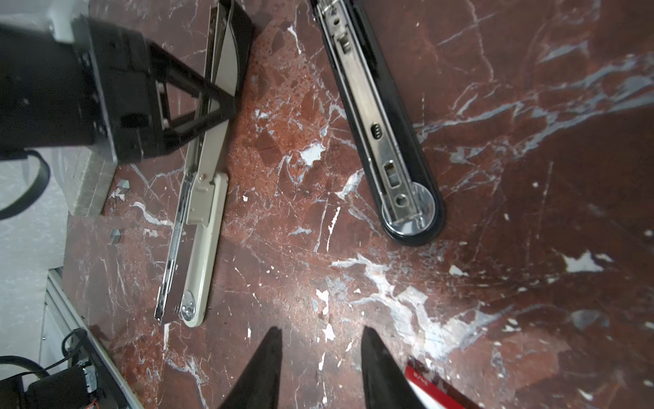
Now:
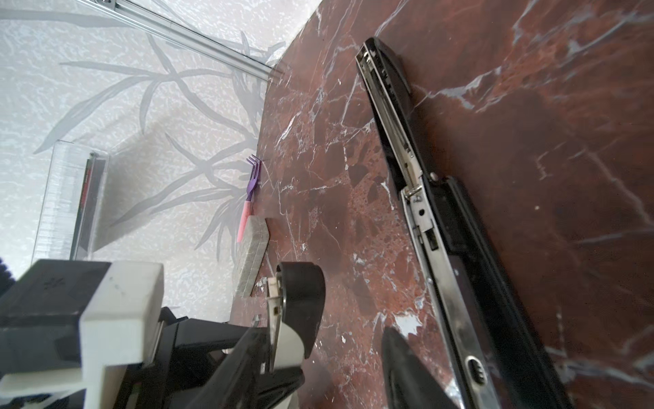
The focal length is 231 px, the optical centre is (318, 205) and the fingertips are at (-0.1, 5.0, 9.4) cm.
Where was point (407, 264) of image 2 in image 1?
[313, 101]
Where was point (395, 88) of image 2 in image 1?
out of view
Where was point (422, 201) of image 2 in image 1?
[337, 11]
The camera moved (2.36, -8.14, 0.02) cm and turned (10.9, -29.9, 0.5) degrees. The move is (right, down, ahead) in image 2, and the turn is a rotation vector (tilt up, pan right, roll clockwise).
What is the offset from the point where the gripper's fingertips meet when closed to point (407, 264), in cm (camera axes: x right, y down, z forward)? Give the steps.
In image 1: (313, 101)
Lens distortion: small, but non-square pixels can throw off triangulation
Estimated depth: about 16.6 cm
Right of the camera: about 6.4 cm
Down from the camera: about 3.9 cm
From the fingertips = (right, down, depth) - fingertips = (6.4, 3.9, 16.6) - (-0.1, 5.0, 9.4) = (6.5, -1.1, 7.2) cm
Between the fingers? no
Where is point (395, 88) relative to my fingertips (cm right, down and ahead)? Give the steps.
In image 1: out of view, so can't triangulate
Estimated depth: about 17.0 cm
Right of the camera: about 5.7 cm
Down from the camera: about -8.2 cm
From the fingertips = (right, down, depth) - fingertips = (5.7, -8.2, 17.0) - (-0.1, 5.0, 9.4) = (5.8, -13.2, 7.6) cm
Between the fingers? no
